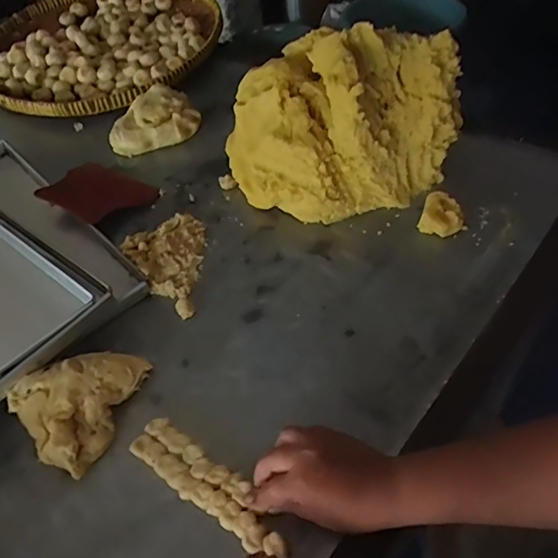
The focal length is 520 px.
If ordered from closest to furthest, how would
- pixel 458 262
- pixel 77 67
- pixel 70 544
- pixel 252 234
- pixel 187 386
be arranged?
pixel 70 544, pixel 187 386, pixel 458 262, pixel 252 234, pixel 77 67

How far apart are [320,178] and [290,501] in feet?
1.439

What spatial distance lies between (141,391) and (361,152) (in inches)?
16.85

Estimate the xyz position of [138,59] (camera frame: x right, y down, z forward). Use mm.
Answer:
(-289, -450, 1062)

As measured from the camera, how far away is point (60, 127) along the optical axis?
1006 mm

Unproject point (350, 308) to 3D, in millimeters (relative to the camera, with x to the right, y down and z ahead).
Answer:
(91, 37, 653)

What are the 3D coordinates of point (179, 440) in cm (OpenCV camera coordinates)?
(-10.6, 17.2, 55.0)

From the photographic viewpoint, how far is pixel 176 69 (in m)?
1.033

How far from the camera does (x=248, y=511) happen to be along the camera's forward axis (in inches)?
19.40

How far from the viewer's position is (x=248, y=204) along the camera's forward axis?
0.786 meters

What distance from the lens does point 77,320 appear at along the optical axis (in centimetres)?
61.7

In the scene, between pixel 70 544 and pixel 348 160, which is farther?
pixel 348 160

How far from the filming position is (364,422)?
1.815ft

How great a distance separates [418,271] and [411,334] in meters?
0.099

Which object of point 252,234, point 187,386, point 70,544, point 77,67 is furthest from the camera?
point 77,67

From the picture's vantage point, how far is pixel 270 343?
2.059 feet

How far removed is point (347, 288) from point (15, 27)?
1115 mm

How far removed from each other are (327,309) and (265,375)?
120mm

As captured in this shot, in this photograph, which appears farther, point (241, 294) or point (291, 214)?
point (291, 214)

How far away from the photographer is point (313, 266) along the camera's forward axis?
0.696 m

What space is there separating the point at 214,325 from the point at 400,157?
1.189 ft

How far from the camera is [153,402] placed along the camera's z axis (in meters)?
0.593

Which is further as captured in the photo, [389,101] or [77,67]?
[77,67]
